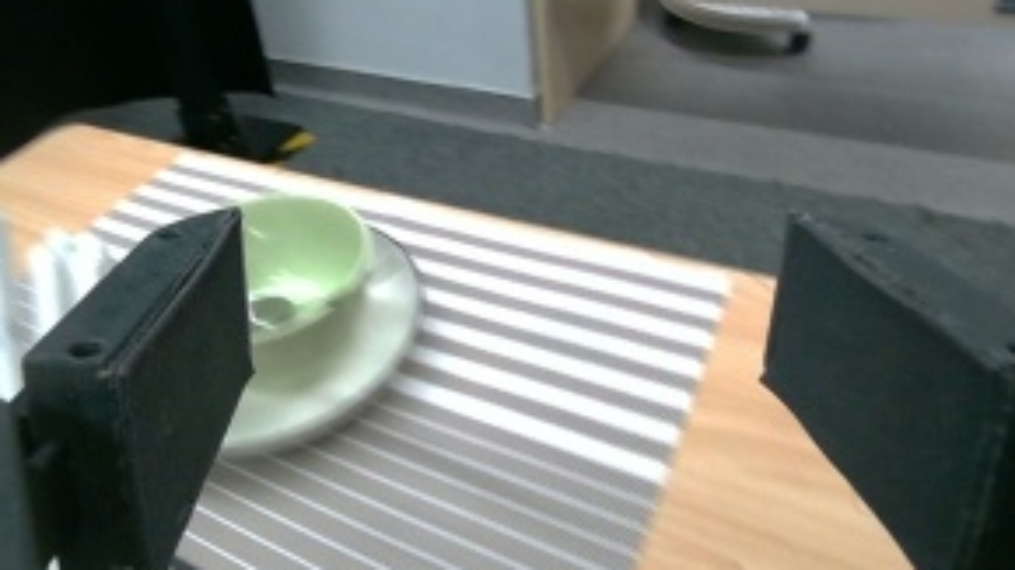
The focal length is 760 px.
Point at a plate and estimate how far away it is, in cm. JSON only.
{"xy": [355, 344], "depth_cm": 40.8}
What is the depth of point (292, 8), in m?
1.907
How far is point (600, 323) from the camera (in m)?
0.428
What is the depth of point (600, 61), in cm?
190.9
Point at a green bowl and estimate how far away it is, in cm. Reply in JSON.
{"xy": [306, 239], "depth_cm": 44.8}
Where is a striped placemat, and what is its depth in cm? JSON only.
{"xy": [456, 512], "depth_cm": 34.7}
